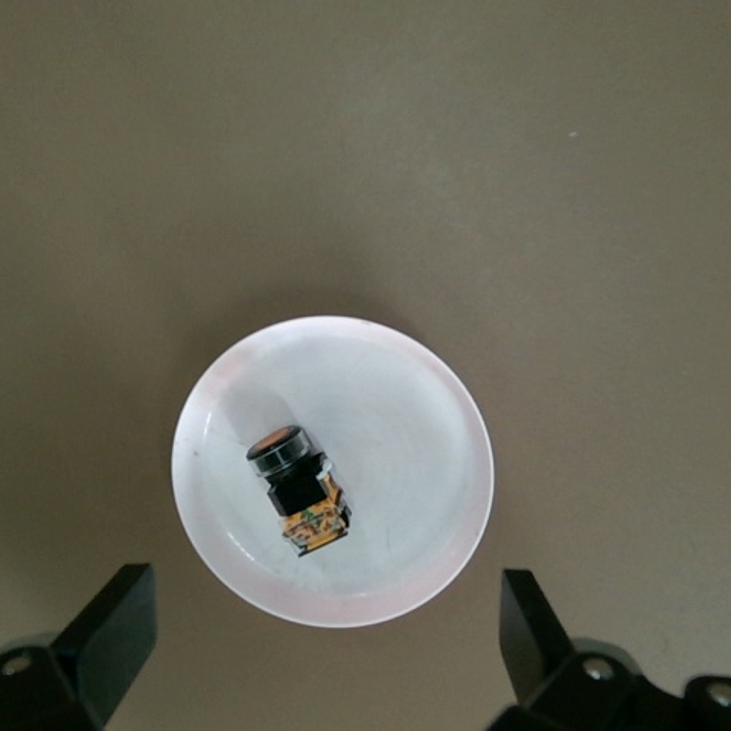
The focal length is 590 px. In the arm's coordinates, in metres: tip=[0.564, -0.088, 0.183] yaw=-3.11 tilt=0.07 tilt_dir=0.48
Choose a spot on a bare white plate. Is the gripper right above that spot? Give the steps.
Bare white plate: pixel (396, 425)
Spot straight below the gripper: (369, 425)
Offset right in the picture ≈ 0.015 m
Offset up in the picture ≈ 0.000 m
Picture right, in the arm's axes = (cos(yaw), sin(yaw)) = (cos(-3.11), sin(-3.11)) = (-1.000, -0.032)
Picture up, in the arm's axes = (-sin(yaw), cos(yaw)) = (0.032, -1.000)
Move = offset right * picture right + offset up * picture up = 0.015 * (-1.000, -0.032) + 0.000 * (0.032, -1.000) = (-0.015, 0.000) m
New position = tip + move = (0.564, -0.088) + (-0.015, 0.000) = (0.549, -0.088) m
Distance to move = sqrt((-0.015)^2 + 0.000^2) = 0.015 m
Lined up (within 0.02 m)? 0.015 < 0.02, so yes
